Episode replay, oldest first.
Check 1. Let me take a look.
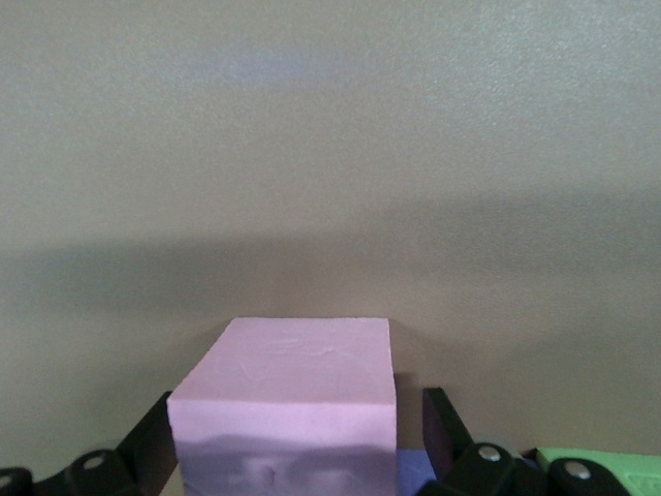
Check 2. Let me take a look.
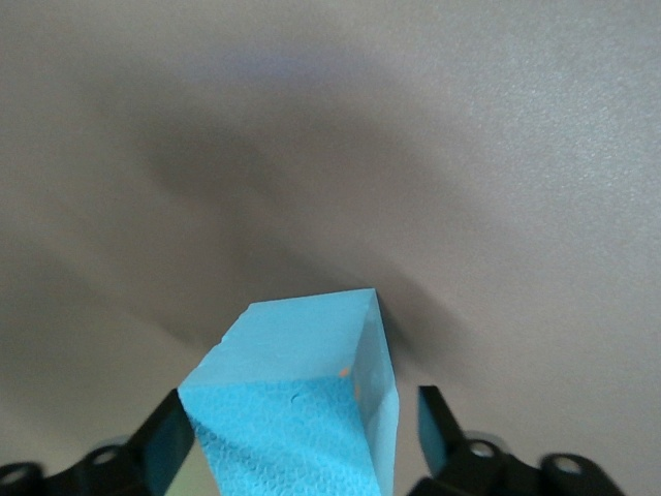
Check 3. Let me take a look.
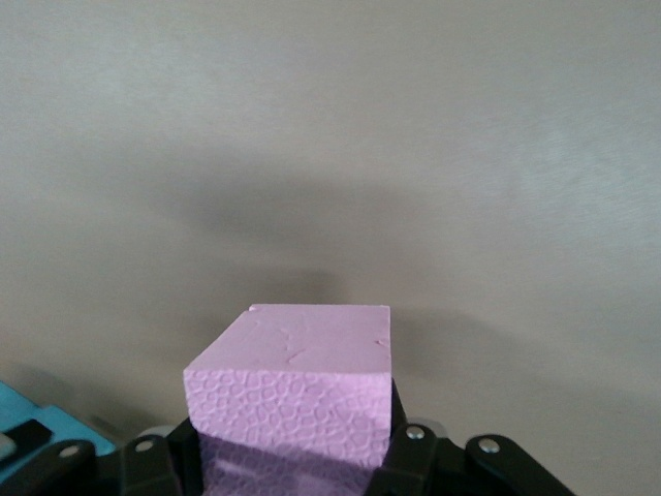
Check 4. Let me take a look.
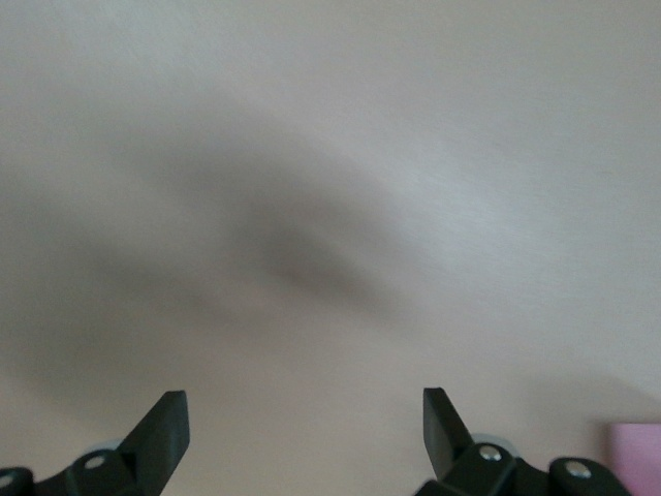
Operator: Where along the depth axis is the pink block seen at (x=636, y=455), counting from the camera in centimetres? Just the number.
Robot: 28.0
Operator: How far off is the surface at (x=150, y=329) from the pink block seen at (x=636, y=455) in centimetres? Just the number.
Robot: 36.8
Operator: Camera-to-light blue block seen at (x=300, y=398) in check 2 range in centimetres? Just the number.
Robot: 11.3
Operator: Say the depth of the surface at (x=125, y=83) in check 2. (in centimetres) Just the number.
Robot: 16.1
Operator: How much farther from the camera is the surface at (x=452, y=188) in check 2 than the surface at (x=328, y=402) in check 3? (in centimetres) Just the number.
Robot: 3.6
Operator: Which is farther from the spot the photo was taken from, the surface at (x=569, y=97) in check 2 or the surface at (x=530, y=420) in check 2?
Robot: surface at (x=530, y=420) in check 2
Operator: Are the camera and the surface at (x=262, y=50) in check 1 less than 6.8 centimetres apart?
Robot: No.
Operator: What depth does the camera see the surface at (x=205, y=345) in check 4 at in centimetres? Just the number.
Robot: 30.7
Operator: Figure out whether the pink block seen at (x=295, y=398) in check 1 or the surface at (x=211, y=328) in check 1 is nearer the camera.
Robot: pink block seen at (x=295, y=398) in check 1
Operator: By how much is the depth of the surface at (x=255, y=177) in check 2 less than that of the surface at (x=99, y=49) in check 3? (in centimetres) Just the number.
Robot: 8.7
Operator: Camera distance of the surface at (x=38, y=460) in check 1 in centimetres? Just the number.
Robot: 19.4
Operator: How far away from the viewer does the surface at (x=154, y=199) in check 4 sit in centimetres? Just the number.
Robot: 29.7
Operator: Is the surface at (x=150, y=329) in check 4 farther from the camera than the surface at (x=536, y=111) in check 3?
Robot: Yes.
